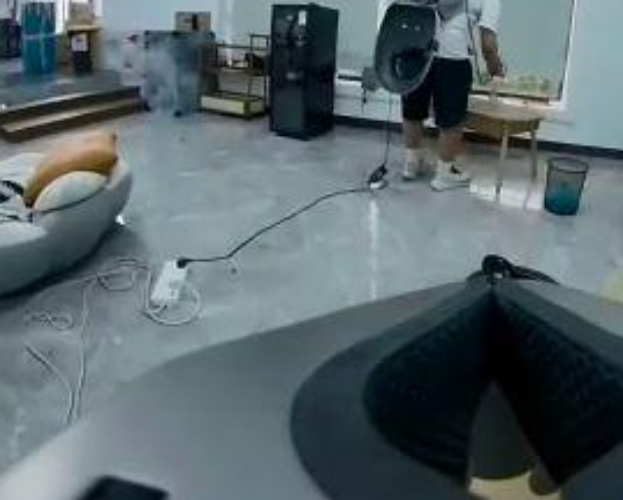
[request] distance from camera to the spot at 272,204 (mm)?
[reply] 1942 mm
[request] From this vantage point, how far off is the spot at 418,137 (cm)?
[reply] 197.0 cm
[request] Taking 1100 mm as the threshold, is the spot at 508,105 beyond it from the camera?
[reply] yes
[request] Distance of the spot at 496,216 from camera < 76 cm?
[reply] no
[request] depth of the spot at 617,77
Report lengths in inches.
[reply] 69.5 in
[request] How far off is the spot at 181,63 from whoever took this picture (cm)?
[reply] 335.1 cm
